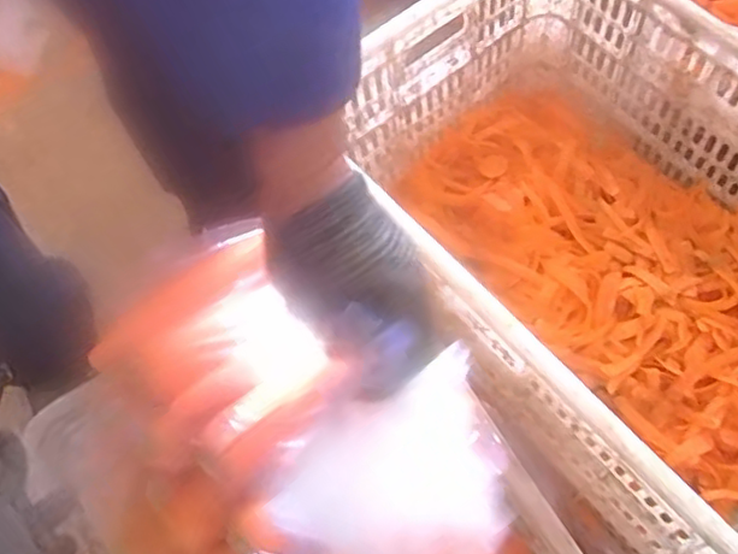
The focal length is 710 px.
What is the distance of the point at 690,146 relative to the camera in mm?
848

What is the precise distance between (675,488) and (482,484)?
18.9cm

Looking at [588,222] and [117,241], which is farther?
[117,241]

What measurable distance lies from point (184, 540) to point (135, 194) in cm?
73.4

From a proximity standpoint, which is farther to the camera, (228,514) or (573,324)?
(573,324)

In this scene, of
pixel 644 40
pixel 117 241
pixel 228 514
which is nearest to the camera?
pixel 228 514

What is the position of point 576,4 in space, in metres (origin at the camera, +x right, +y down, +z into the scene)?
(0.263, -0.346, 0.854)

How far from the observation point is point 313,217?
1.282 feet

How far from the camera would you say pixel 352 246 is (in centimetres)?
38.9

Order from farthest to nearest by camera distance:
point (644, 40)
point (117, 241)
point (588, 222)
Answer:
1. point (117, 241)
2. point (588, 222)
3. point (644, 40)

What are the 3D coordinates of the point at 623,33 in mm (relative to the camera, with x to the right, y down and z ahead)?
(311, -298, 819)

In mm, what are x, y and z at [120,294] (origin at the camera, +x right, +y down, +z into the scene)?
(-365, 23, 1112)

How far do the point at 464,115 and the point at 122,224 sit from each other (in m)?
0.552

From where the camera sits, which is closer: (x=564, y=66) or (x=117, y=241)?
(x=564, y=66)

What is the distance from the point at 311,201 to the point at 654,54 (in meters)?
0.599

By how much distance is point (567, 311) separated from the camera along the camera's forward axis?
0.826 m

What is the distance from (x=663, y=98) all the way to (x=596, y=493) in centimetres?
47.8

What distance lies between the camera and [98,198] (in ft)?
3.725

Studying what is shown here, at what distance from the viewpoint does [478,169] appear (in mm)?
950

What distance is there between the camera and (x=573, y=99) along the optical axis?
3.208 ft

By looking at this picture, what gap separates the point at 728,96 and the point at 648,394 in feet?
1.160

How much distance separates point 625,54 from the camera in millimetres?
844

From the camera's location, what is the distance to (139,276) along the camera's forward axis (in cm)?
112.0
